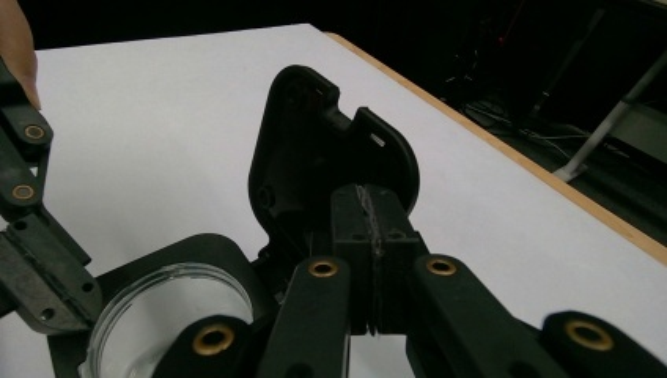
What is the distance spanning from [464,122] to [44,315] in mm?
445

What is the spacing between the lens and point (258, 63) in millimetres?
448

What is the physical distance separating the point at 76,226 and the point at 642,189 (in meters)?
2.080

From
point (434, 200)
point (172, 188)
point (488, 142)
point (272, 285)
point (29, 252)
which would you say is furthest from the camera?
point (488, 142)

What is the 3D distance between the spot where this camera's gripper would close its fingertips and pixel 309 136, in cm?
3.5

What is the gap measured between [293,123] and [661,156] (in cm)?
173.8

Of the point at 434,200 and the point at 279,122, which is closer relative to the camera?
the point at 279,122

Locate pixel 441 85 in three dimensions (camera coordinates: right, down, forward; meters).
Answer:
(0.539, -0.513, 1.680)

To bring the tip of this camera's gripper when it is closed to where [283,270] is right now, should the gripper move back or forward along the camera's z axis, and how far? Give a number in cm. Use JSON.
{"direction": "forward", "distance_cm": 3.3}

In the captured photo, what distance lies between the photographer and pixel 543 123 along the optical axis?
1.812 meters

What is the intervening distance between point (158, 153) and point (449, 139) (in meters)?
0.303

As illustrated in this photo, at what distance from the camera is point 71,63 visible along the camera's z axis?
0.376 meters

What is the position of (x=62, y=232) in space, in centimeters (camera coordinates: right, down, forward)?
(-9.4, 1.5, 11.7)

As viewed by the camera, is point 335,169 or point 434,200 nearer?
point 335,169

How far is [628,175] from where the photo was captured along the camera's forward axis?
5.331 feet

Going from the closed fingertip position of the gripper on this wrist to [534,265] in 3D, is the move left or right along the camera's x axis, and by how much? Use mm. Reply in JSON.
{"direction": "right", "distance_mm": 156}

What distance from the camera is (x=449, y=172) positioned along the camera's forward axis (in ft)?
1.139

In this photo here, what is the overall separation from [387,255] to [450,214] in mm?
247

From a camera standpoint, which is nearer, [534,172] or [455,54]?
[534,172]

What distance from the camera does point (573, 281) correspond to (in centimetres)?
27.2

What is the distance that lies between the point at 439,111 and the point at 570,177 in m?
1.425

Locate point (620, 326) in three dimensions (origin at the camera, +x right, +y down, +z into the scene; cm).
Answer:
(21.2, 10.1, 25.0)

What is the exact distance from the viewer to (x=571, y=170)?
1.492m

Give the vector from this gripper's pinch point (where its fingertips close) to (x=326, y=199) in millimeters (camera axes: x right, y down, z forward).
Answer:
(-11, -5, 1)

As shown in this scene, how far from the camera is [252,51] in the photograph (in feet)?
1.537

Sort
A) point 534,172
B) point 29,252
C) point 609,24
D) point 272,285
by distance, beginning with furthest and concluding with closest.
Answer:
point 609,24, point 534,172, point 272,285, point 29,252

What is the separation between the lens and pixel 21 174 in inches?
4.24
